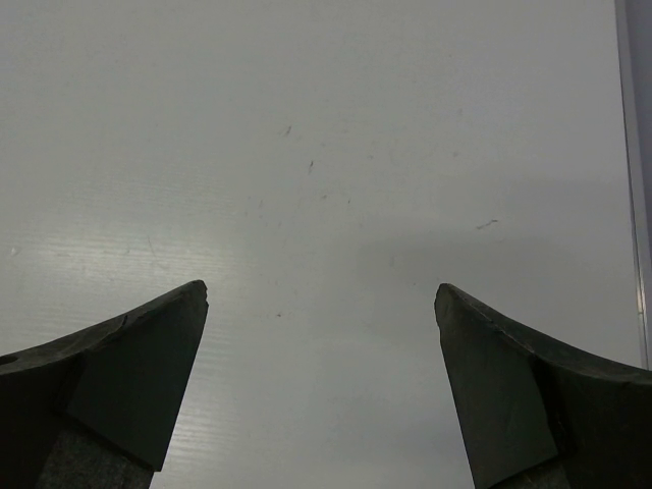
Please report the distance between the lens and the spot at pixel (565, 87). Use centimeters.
34.3 cm
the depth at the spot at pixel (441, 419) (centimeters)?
28.8 cm
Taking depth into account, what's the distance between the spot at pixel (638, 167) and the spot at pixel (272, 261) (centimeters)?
31.9 cm
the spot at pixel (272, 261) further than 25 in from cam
no
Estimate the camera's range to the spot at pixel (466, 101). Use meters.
0.339 m
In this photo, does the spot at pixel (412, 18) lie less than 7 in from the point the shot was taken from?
no
